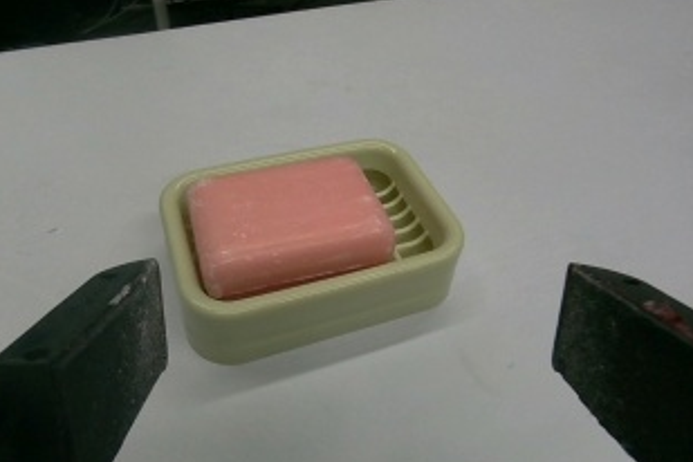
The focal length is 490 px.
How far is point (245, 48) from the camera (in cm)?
36.3
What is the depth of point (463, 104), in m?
0.329
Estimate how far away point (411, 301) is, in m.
0.210
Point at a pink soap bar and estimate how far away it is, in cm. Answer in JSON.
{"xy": [290, 220], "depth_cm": 18.8}
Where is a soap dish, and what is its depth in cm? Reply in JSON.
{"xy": [241, 330], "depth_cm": 18.3}
